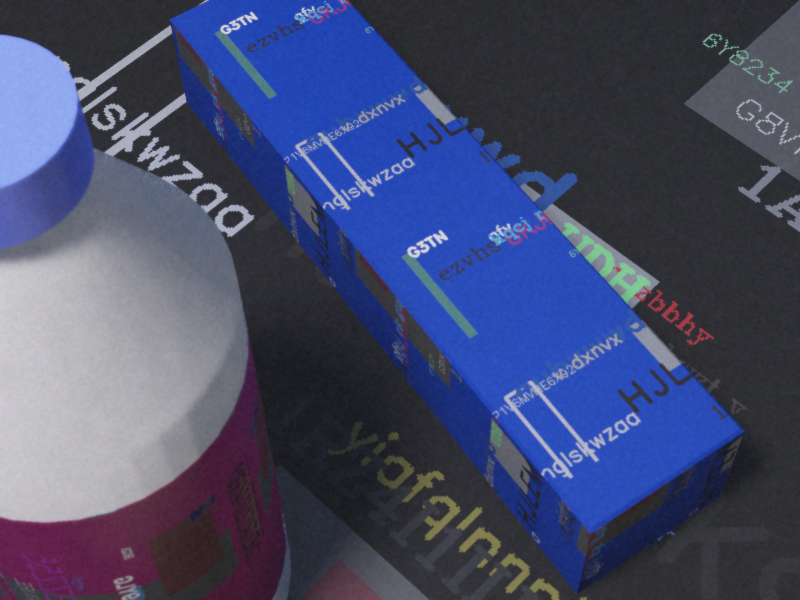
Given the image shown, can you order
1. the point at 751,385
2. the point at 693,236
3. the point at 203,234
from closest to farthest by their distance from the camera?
the point at 203,234 → the point at 751,385 → the point at 693,236

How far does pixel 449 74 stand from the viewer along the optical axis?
0.436 m

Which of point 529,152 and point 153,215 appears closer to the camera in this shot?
point 153,215

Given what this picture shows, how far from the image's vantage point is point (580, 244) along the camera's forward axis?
40.2 cm

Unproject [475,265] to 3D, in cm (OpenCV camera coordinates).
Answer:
(1.8, -0.8, 35.5)

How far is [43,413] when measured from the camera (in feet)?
0.756

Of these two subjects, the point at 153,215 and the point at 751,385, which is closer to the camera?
the point at 153,215

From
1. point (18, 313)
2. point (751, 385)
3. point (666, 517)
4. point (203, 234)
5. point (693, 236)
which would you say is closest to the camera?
point (18, 313)

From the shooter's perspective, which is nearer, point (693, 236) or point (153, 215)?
point (153, 215)

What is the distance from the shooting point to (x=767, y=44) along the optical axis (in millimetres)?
441

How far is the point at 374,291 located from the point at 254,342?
0.041 metres

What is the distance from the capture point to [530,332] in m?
0.345

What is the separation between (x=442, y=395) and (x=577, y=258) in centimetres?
4.7

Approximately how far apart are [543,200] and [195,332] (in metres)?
0.187

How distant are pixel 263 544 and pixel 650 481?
0.280 feet

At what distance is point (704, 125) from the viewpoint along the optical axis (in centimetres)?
42.4

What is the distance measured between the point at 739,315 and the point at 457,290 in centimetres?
8.5

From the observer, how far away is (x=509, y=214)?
0.364 meters

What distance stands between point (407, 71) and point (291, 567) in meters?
0.133

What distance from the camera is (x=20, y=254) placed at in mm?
219

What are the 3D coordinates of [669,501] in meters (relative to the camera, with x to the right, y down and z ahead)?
(0.061, 0.046, 0.336)

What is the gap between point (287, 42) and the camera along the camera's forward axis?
0.396 m

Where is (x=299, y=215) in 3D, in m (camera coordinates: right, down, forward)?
(-0.026, -0.022, 0.388)
